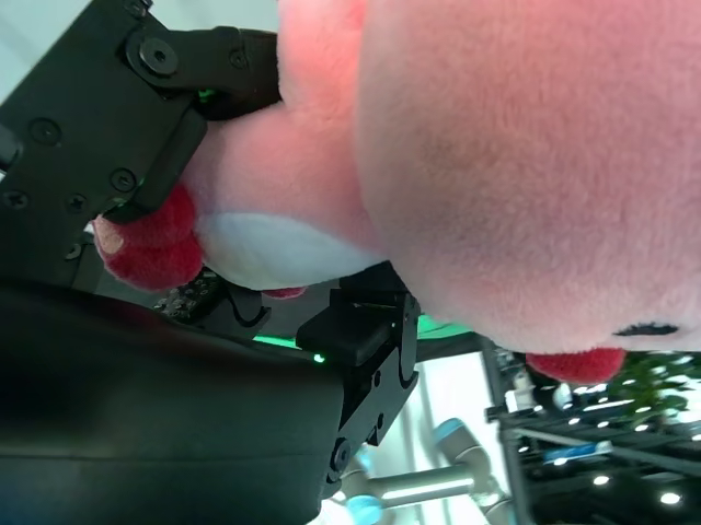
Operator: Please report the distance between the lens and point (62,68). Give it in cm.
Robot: 6.3 centimetres
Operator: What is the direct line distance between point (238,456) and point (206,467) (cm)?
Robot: 0.6 centimetres
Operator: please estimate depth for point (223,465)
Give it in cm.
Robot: 6.6 centimetres
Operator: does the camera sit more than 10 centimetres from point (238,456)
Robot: no
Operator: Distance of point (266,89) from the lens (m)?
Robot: 0.084 metres
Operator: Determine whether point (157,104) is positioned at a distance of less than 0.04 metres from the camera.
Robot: no
